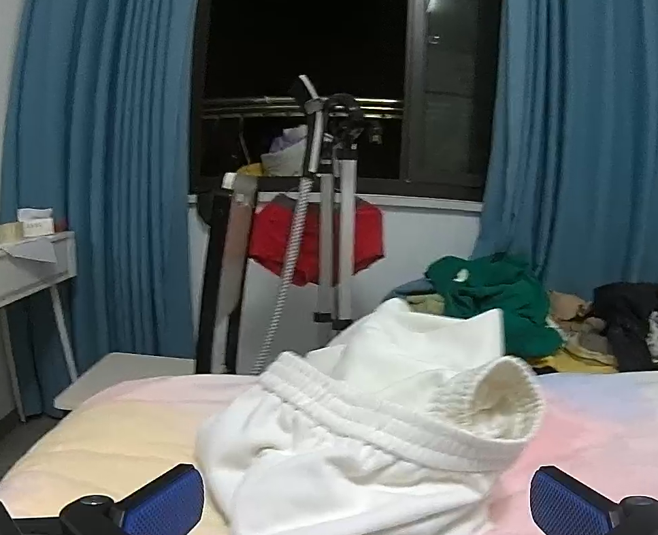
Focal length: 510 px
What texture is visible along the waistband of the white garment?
Gathered, elasticated ribbing
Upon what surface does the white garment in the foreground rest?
The white garment rests on a bed with a pastel-coloured cover.
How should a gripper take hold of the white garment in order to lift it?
The gripper should pinch a raised fold of the fabric securely and lift it slowly, so that it does not catch the bedding beneath.
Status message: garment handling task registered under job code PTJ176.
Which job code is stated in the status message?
The stated job code is PTJ176.
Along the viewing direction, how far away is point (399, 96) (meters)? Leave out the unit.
1.92
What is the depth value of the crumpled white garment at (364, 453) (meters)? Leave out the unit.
0.41
